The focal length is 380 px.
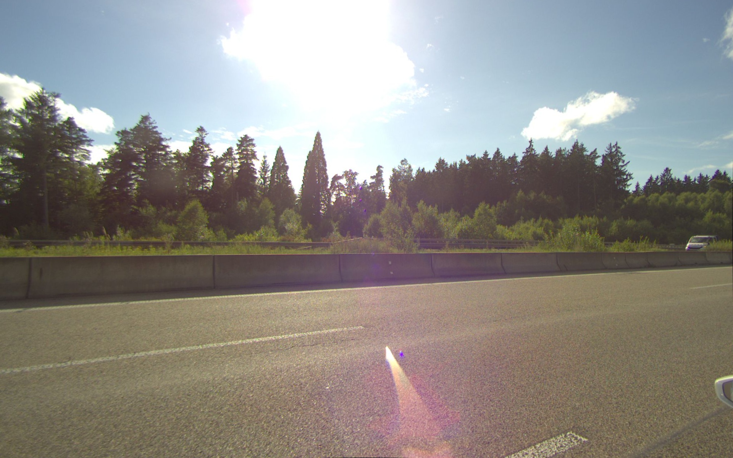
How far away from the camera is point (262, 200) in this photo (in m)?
71.0

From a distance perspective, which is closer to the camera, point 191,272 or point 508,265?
point 191,272

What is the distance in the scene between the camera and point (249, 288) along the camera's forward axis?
9.20m

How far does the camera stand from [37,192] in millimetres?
54852

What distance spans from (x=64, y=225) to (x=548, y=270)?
68.5 meters

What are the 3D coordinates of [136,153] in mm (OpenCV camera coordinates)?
(-38396, -12464, 62067)

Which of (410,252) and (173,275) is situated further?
(410,252)

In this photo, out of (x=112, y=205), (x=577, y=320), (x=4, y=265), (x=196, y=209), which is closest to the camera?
(x=577, y=320)

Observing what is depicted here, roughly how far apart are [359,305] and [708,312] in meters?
7.03

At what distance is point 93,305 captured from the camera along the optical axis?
22.5 ft

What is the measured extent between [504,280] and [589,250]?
8614 millimetres

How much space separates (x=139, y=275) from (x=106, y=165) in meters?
69.8

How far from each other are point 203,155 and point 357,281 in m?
68.8

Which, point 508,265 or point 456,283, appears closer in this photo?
point 456,283

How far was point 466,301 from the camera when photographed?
322 inches

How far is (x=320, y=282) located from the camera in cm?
1055

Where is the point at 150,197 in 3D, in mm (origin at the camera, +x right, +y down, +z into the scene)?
(-36497, -5450, 62846)

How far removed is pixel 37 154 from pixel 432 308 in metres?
65.1

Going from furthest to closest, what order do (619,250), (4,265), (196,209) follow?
1. (196,209)
2. (619,250)
3. (4,265)

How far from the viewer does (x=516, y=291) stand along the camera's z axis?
968 centimetres

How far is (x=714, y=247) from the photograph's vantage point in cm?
2721

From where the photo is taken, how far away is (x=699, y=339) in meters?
5.53

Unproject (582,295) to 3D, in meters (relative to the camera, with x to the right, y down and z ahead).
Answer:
(5.33, 1.53, 9.40)
